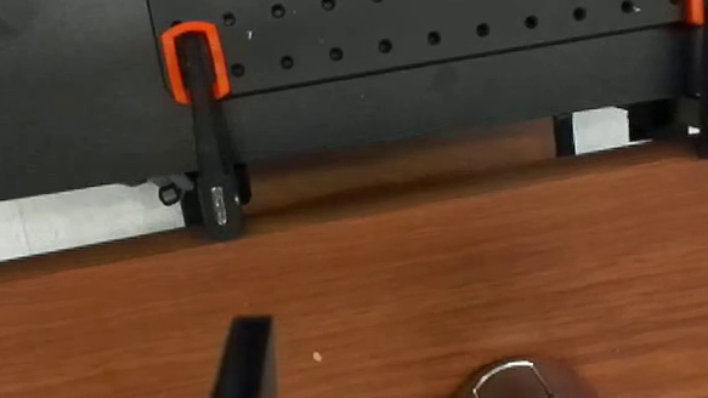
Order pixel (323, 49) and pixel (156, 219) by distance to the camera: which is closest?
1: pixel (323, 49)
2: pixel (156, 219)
1: pixel (323, 49)
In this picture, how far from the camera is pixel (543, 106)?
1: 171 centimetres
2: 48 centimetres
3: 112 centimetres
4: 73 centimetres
2: 48 centimetres
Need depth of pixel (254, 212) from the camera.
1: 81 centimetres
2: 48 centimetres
2: 48 centimetres
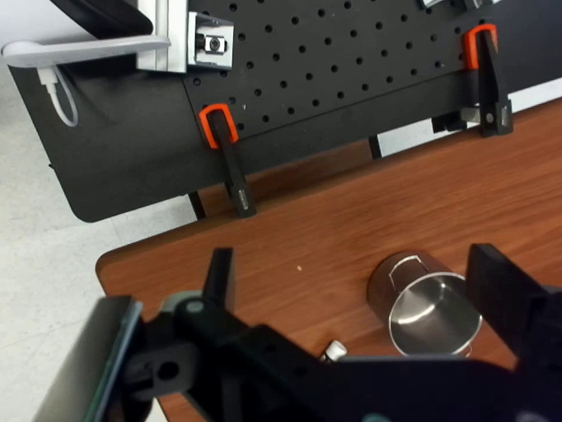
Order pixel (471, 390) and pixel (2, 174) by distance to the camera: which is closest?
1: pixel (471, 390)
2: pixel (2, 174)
1: pixel (471, 390)
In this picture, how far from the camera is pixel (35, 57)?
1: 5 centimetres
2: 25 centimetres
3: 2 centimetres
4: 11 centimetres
2: 25 centimetres
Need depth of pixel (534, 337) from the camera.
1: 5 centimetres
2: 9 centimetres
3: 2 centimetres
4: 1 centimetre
2: 9 centimetres
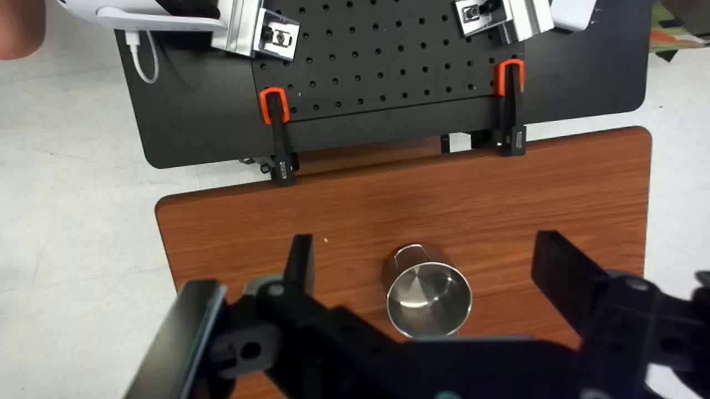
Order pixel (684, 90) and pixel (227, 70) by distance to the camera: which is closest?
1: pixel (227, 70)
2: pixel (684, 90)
1: pixel (227, 70)
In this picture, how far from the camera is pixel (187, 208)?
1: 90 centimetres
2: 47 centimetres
2: 47 centimetres
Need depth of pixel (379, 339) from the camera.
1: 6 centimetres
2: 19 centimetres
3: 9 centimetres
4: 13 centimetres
3: 9 centimetres
